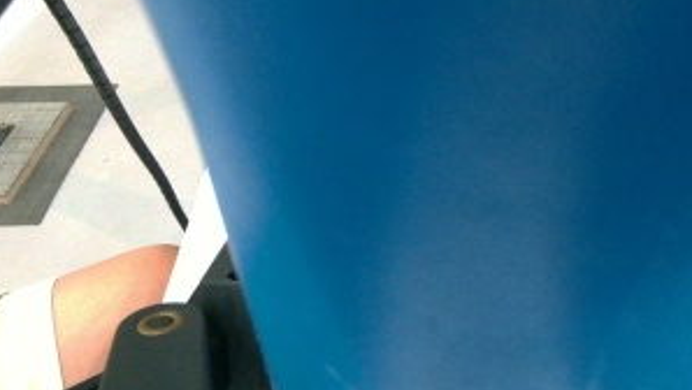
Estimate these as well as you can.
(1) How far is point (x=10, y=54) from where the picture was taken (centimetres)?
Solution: Approximately 132.5 centimetres.
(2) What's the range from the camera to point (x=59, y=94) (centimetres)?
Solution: Approximately 120.5 centimetres.
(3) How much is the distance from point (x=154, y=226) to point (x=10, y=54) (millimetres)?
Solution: Approximately 769 millimetres.
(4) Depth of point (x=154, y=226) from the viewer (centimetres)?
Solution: Approximately 92.5 centimetres.
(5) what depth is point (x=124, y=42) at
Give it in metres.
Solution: Approximately 1.288 metres.
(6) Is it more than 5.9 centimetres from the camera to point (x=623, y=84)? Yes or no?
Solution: No.
